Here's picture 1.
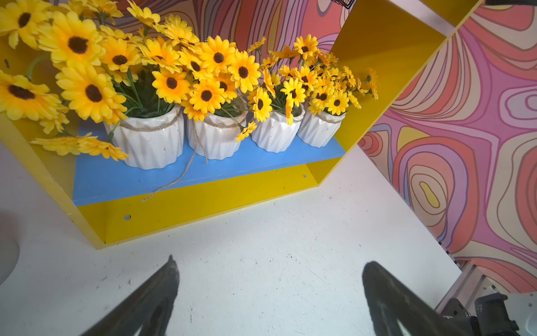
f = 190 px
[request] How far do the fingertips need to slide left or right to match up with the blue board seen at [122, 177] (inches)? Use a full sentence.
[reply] The left-right offset of the blue board seen at [122, 177] with respect to the end effector is 7.5 in to the left.
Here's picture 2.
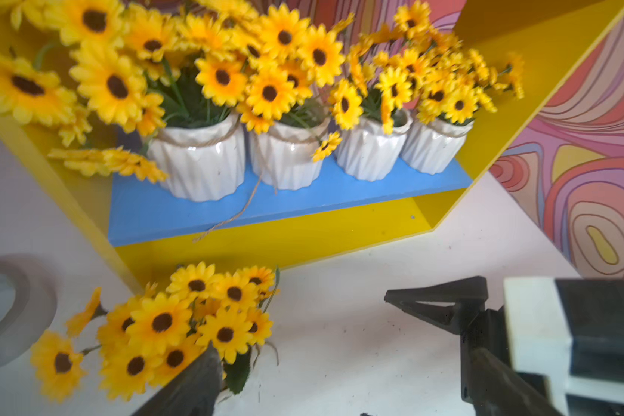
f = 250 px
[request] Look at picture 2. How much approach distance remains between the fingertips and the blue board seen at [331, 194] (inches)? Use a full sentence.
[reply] Along the tool axis, the blue board seen at [331, 194] sits beyond the tool tip by 9.5 in.
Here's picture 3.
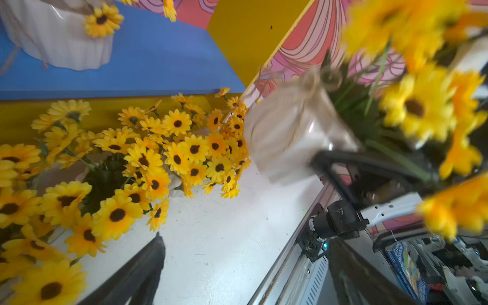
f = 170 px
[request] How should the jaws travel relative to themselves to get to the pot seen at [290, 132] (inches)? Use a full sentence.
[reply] Seen from the gripper's frame, the fingertips reach the pot seen at [290, 132] by moving 1.5 in to the right, 1.5 in up and 2.7 in forward.
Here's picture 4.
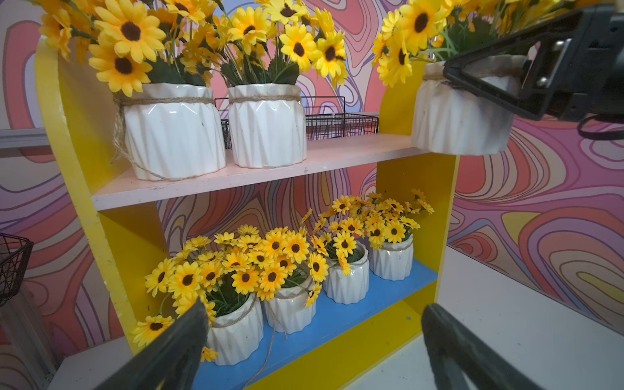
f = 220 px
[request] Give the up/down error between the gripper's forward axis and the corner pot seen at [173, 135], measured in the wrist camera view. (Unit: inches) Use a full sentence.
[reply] The vertical component of the corner pot seen at [173, 135]'s offset from the gripper axis, in the wrist image, is 1.6 in up.
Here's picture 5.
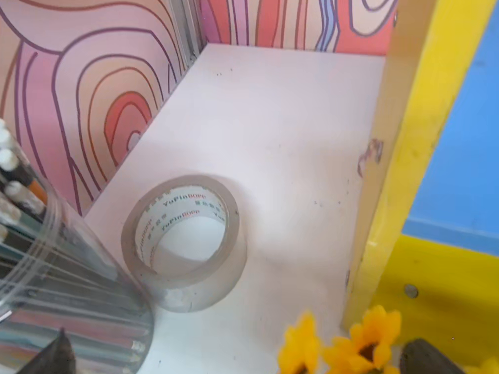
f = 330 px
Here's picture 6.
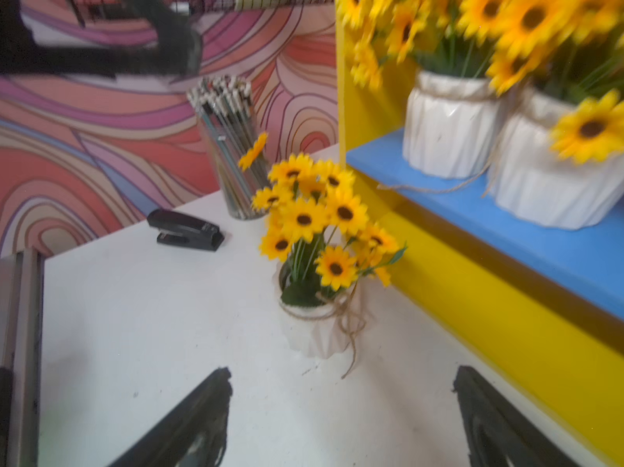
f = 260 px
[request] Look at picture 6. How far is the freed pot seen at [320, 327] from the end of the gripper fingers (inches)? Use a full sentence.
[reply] Distance from the claw tips to the freed pot seen at [320, 327] is estimated at 6.5 in.
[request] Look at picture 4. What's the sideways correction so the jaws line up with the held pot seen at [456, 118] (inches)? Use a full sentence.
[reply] The sideways correction needed to align the end effector with the held pot seen at [456, 118] is 5.3 in to the right.
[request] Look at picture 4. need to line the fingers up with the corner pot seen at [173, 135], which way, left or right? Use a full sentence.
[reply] To bring the tool in line with the corner pot seen at [173, 135], nudge it left.
